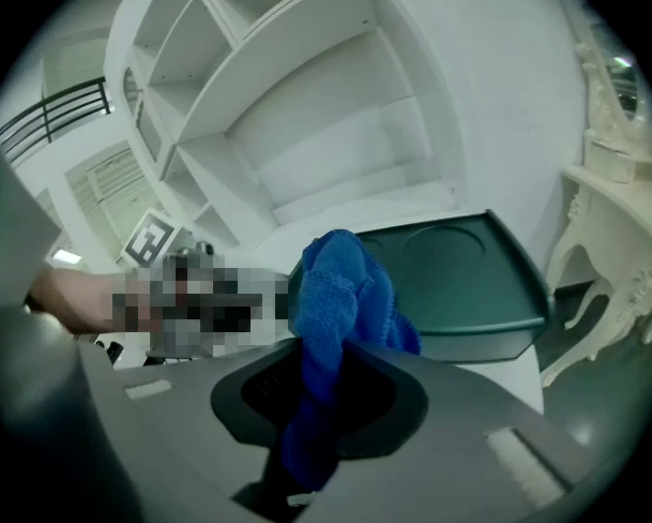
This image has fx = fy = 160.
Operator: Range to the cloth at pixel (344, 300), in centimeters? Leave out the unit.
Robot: 8.7
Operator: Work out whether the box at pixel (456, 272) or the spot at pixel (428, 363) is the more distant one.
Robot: box at pixel (456, 272)
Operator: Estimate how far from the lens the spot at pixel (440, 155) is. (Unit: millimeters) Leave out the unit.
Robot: 312
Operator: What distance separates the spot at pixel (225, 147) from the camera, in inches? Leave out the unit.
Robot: 21.1
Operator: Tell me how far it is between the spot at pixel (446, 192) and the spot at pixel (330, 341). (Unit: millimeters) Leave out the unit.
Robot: 444
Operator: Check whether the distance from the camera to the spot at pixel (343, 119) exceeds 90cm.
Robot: No
